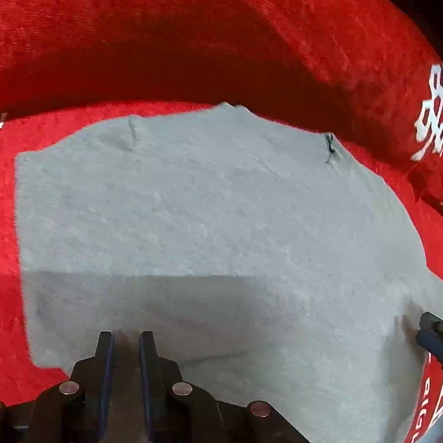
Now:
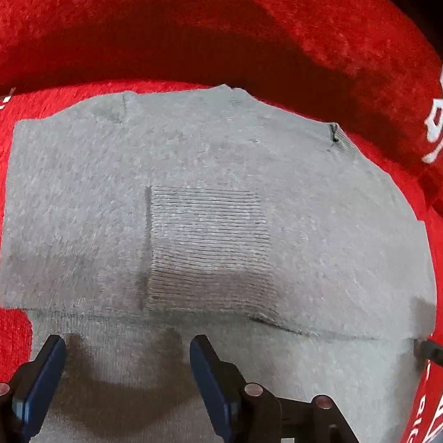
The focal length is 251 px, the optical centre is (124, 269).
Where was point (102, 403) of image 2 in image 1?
hidden
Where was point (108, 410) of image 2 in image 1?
out of view
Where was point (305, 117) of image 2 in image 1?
[302, 131]
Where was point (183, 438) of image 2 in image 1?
out of view
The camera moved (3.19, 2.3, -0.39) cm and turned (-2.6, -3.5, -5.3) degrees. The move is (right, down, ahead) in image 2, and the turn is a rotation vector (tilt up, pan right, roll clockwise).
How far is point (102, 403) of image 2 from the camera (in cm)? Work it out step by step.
In image 1: hidden, so can't triangulate
Estimated depth ≈ 14.0 cm
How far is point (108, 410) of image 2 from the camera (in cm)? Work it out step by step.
In image 1: out of view, so can't triangulate
Estimated depth ≈ 13.9 cm
